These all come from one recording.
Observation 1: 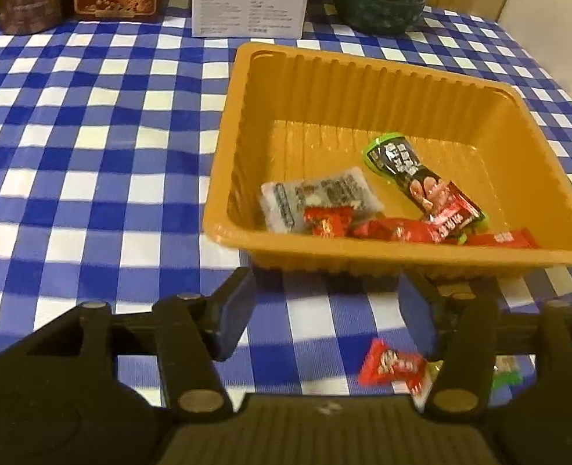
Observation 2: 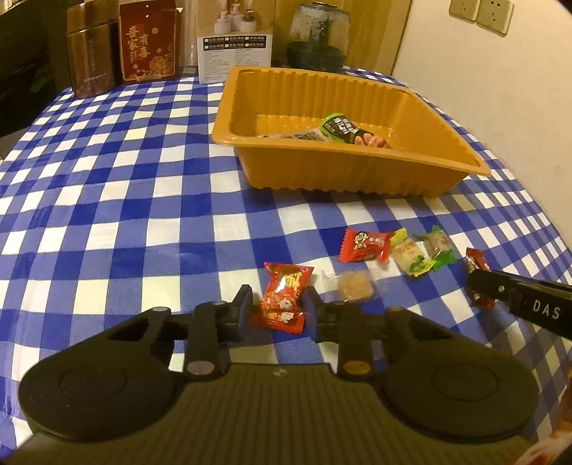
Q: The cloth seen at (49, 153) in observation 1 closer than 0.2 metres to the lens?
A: no
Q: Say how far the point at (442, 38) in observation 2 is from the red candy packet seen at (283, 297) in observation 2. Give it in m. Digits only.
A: 0.679
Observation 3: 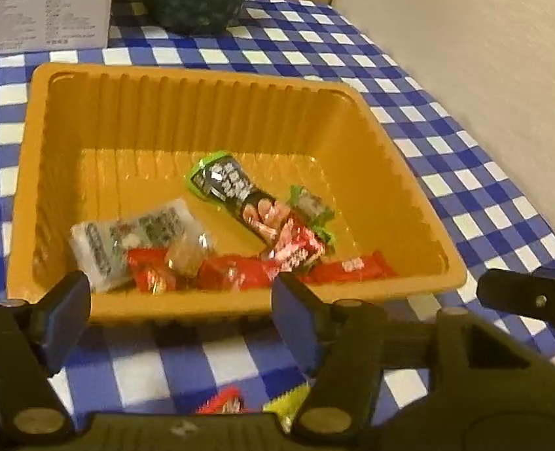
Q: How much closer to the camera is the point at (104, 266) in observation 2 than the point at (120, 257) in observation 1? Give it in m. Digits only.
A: 0.114
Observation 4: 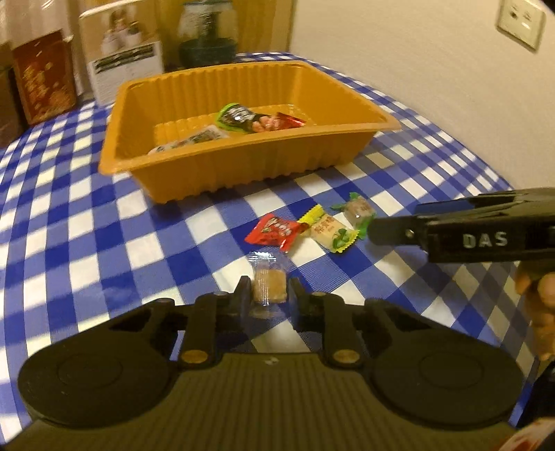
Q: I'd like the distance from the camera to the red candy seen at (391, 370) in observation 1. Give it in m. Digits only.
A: 0.243
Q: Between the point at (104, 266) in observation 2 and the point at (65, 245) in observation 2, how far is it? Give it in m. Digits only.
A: 0.050
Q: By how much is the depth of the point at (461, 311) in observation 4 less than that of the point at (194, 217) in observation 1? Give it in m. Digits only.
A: 0.151
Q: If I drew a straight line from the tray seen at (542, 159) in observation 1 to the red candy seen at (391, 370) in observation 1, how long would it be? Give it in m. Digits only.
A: 0.219
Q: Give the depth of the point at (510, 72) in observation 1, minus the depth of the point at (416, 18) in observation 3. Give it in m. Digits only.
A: -0.083
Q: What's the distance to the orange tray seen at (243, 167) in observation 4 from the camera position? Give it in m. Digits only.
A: 0.212
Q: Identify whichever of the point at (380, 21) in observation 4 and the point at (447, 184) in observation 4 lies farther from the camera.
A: point at (380, 21) in observation 4
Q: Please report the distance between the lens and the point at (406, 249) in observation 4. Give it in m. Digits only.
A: 0.200
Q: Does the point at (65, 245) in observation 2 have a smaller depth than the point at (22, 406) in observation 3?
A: no
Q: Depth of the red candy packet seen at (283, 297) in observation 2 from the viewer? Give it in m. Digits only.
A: 0.151
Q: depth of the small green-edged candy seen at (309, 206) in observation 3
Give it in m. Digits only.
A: 0.372
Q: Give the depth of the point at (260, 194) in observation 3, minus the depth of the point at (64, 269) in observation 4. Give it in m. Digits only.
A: 0.193
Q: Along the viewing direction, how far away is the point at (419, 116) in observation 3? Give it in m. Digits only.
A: 0.563
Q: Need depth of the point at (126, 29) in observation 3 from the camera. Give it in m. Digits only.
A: 0.497
